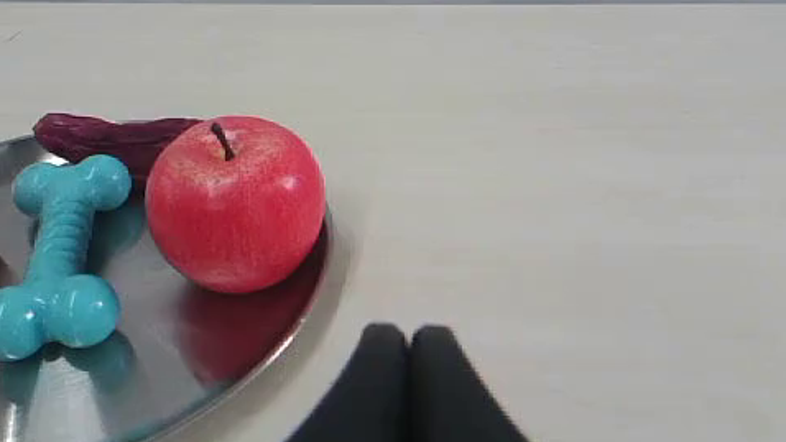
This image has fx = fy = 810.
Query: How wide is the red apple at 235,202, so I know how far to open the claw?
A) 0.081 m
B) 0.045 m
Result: A) 0.081 m
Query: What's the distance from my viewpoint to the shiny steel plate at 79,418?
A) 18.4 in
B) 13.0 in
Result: B) 13.0 in
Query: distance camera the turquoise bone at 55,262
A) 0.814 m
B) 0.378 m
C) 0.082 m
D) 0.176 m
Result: B) 0.378 m
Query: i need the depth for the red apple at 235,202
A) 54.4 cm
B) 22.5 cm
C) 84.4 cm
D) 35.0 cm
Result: D) 35.0 cm
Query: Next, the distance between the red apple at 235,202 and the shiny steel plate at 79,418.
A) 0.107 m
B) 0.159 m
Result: A) 0.107 m
